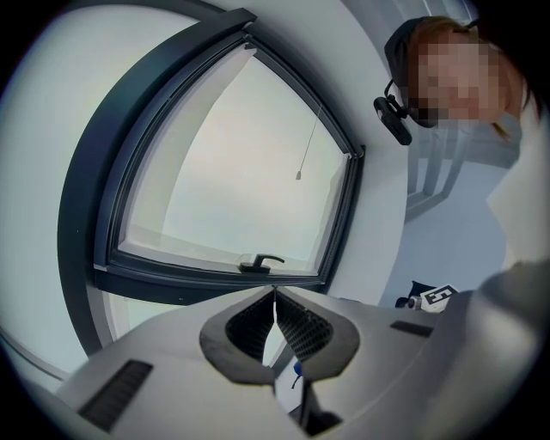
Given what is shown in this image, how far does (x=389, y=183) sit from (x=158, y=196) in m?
0.928

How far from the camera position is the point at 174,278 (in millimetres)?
238

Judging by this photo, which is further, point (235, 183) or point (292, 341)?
point (235, 183)

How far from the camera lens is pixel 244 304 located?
0.075 metres

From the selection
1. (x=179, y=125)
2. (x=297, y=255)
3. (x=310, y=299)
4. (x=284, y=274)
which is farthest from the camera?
(x=297, y=255)

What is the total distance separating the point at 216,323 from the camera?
0.054 m

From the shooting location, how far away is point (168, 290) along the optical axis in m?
0.230

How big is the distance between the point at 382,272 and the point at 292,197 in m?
0.527

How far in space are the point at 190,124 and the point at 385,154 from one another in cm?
92.4

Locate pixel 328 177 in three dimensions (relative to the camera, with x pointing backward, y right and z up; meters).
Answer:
(-0.634, 0.288, 0.233)

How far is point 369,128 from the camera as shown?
1.740 ft

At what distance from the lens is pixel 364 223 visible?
23.07 inches

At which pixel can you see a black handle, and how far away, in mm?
[258, 261], 421 mm

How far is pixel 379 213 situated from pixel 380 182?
177mm

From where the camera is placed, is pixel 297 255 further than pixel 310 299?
Yes

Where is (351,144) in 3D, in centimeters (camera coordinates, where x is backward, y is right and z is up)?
(-58.3, 42.3, 41.8)

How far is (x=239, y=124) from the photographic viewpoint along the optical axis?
1.085 ft

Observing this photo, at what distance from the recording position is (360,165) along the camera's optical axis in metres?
0.666
